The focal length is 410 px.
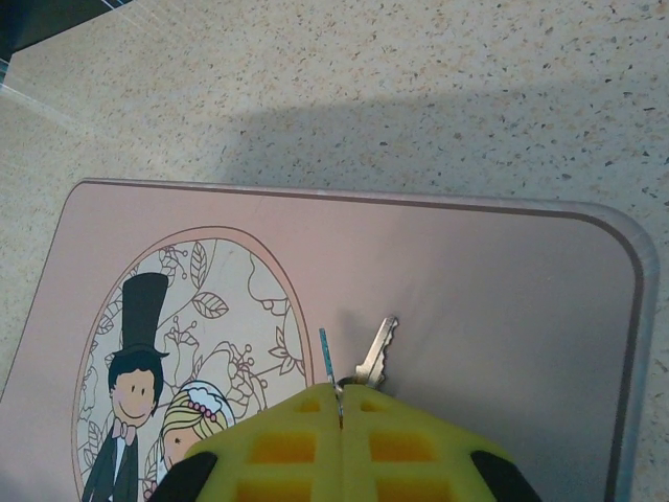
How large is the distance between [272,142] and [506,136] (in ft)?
0.468

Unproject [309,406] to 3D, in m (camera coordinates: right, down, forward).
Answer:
(-0.005, 0.030, 0.082)

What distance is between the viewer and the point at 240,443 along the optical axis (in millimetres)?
67

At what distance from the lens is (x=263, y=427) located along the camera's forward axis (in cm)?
7.2

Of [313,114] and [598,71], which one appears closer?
[598,71]

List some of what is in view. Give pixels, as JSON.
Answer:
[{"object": "lid", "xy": [502, 293]}, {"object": "key", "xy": [376, 354]}]

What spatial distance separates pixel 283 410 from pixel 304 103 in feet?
0.714

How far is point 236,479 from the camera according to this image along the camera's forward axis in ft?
0.192

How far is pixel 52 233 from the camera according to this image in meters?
0.387

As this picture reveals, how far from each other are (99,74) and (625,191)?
0.468 meters

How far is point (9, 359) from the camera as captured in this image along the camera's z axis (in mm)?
375

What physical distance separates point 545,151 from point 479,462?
0.509ft

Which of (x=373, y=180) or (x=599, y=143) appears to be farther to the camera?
(x=373, y=180)

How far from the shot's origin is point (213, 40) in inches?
12.76

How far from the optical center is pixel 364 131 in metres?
0.228

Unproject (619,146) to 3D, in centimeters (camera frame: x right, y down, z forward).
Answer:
(11.4, -4.3, 16.2)

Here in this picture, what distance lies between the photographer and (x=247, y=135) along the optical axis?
0.910 feet

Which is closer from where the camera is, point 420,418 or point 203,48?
point 420,418
